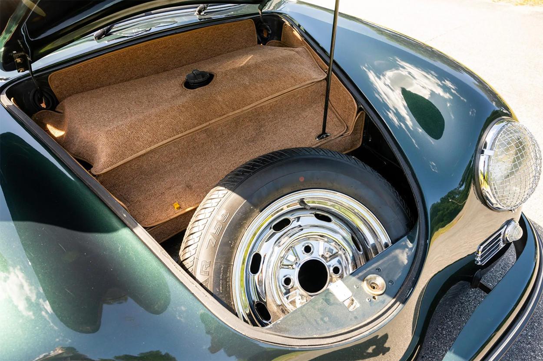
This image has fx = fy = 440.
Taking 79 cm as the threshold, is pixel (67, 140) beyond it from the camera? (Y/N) Y
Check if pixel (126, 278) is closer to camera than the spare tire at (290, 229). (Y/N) Y
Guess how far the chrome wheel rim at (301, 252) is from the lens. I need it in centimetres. It's 112.4 cm away.
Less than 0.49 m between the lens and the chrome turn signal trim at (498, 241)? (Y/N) N
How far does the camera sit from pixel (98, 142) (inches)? 50.9 in or so.
